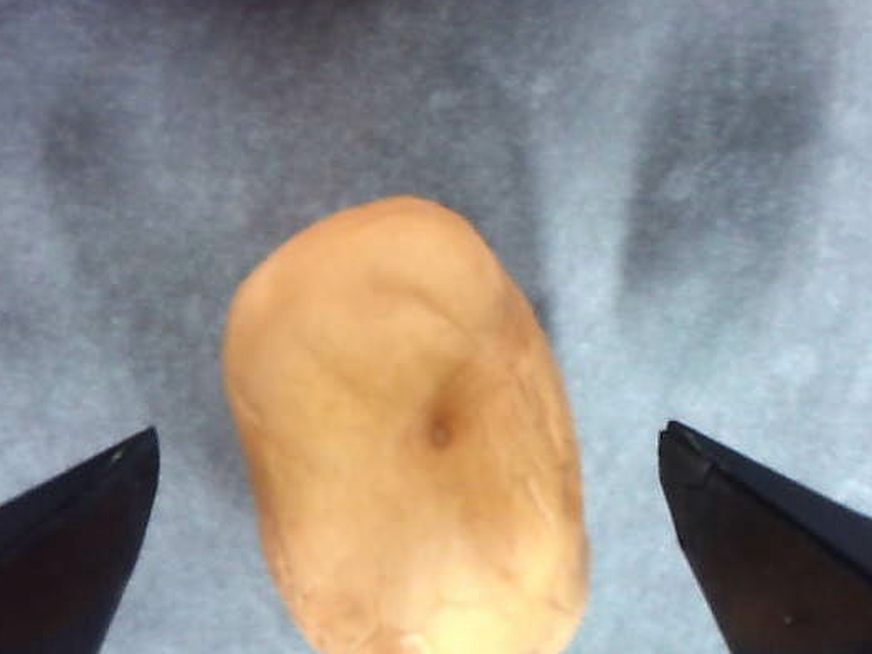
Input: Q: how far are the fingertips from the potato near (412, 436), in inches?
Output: 0.9 in
